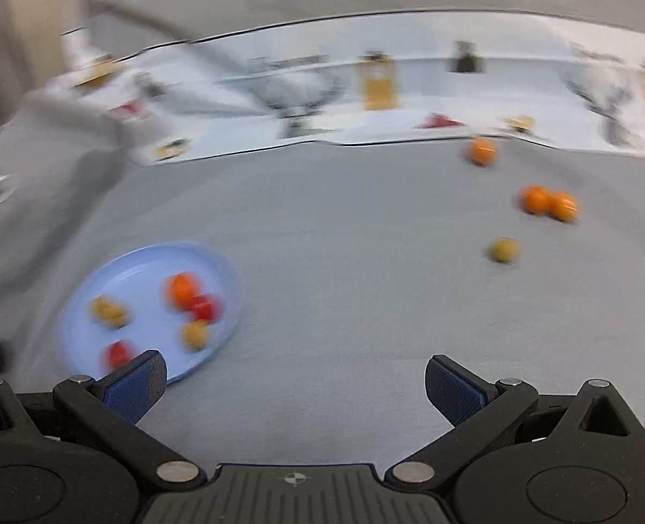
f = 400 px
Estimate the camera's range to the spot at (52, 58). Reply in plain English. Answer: The z-distance from the camera to the spot at (52, 58) is 0.825 m.
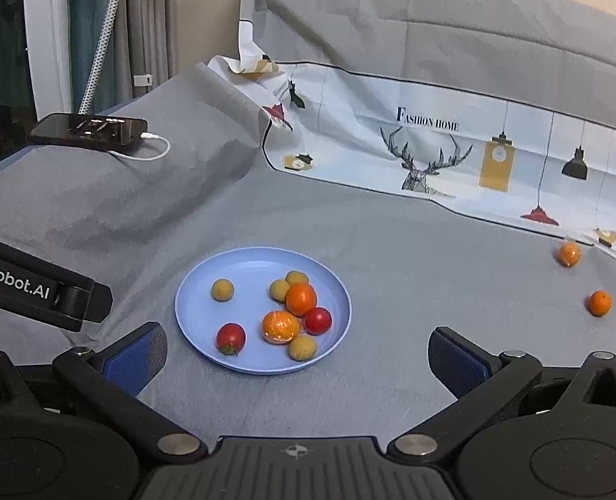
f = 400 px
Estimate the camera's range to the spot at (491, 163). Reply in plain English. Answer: The z-distance from the camera to the spot at (491, 163) is 0.732 m.
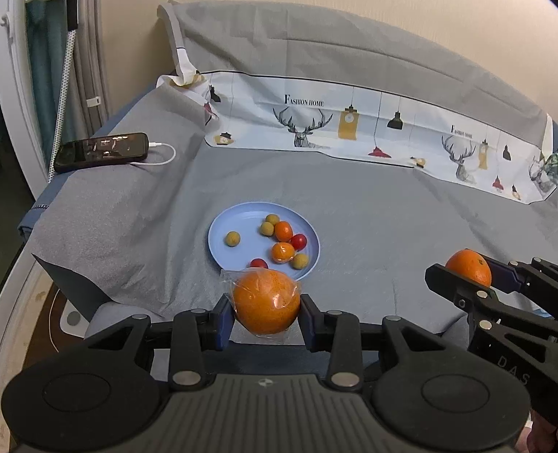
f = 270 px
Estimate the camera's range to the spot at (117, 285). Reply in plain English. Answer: The z-distance from the camera to the spot at (117, 285) is 0.289 m.
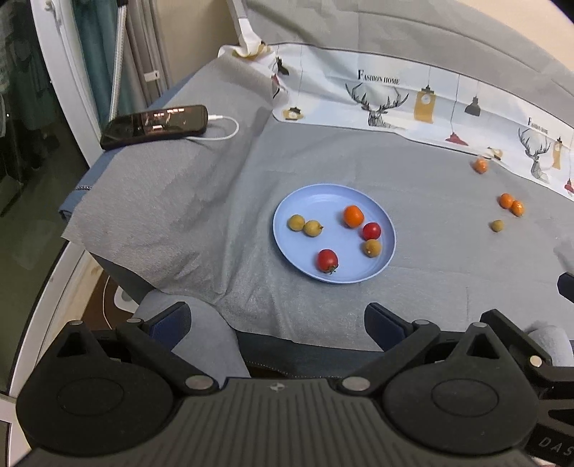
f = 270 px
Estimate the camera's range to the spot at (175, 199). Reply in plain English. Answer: The z-distance from the camera to the spot at (175, 199) is 0.301 m.
